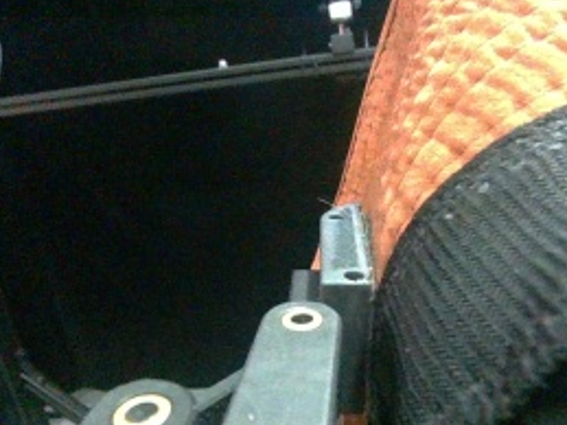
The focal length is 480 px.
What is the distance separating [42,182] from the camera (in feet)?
4.379

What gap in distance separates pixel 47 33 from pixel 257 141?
591mm

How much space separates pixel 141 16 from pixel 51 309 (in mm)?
867

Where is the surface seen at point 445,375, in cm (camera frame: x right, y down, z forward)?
(2.2, 2.2, 6.2)

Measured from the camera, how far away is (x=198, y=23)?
3.941 ft

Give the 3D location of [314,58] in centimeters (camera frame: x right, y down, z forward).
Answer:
(6.6, -32.1, 100.2)

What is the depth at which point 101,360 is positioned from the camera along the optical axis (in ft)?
4.948

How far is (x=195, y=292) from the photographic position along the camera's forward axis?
4.594 ft

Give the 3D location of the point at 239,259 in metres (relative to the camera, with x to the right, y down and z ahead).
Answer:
(-0.119, 0.133, 1.350)

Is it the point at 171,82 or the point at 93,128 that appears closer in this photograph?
the point at 171,82

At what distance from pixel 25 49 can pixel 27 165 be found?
0.294 meters

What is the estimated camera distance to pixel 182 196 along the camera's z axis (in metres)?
1.310

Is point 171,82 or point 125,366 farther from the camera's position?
point 125,366

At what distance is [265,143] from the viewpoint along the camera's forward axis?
1.239 m

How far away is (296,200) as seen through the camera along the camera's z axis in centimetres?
127.2

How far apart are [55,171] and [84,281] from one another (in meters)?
0.323

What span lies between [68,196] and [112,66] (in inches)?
14.45

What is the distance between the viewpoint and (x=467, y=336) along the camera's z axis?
0.061 metres

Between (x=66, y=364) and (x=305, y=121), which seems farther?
(x=66, y=364)

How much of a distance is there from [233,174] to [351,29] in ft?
1.564

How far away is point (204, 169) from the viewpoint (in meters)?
1.279
